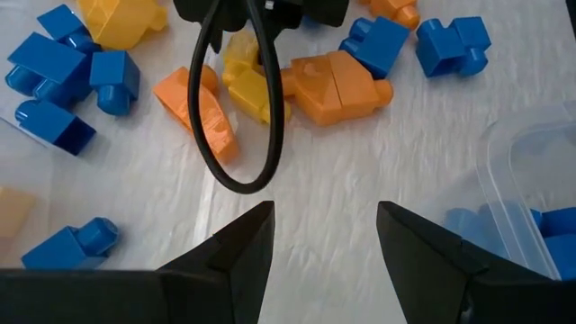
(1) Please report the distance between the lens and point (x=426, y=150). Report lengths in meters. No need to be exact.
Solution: 0.30 meters.
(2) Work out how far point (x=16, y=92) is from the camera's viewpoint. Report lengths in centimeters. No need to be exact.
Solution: 30 centimeters.
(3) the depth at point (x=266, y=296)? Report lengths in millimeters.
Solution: 248 millimeters.
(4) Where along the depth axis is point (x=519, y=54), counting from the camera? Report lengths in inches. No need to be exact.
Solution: 13 inches.
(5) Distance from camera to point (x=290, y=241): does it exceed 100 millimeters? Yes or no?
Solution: Yes.
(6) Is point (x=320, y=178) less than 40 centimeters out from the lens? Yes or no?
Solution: Yes.
